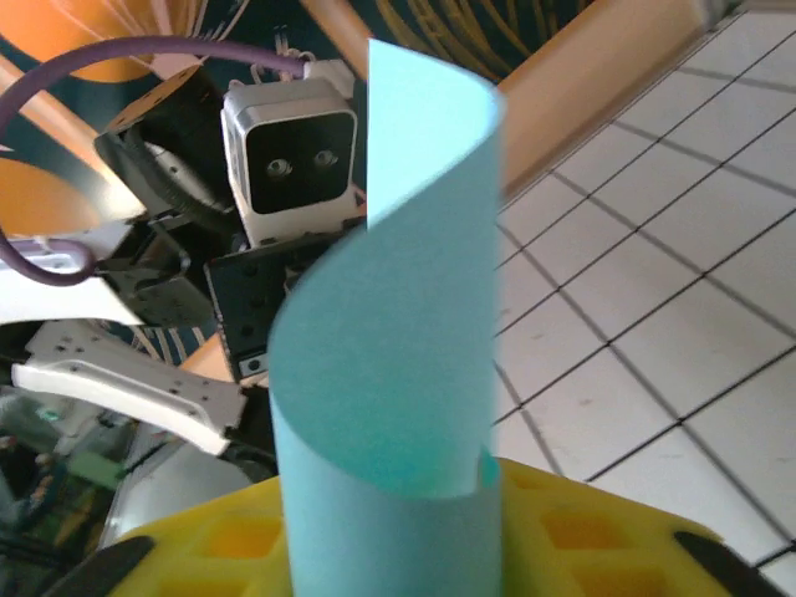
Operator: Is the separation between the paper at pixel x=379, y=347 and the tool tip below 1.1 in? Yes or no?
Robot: no
